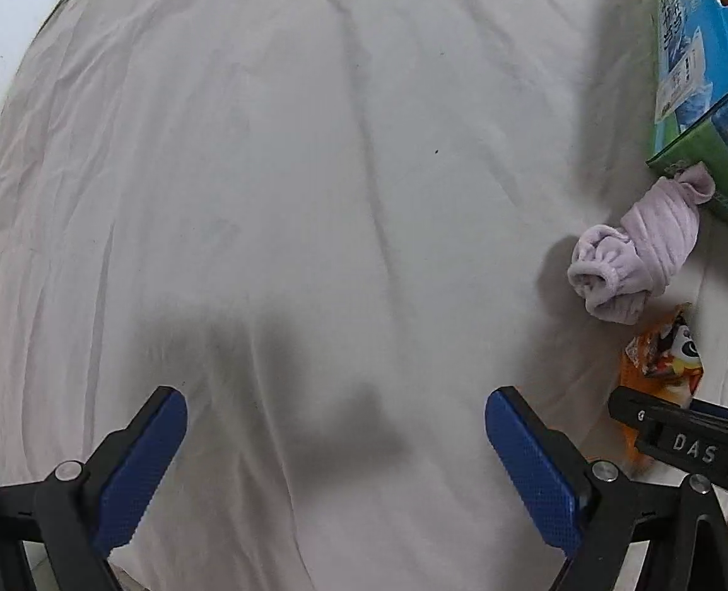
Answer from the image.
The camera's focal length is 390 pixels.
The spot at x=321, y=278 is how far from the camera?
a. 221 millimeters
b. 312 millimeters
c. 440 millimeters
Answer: a
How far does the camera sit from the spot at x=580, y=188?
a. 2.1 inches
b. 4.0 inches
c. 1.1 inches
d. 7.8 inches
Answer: d
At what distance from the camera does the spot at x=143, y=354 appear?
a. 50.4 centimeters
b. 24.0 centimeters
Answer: b
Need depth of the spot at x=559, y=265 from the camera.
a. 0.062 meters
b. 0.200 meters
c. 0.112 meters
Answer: b
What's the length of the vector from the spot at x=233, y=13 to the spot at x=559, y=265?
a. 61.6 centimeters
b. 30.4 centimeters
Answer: b
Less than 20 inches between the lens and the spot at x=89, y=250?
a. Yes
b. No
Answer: a
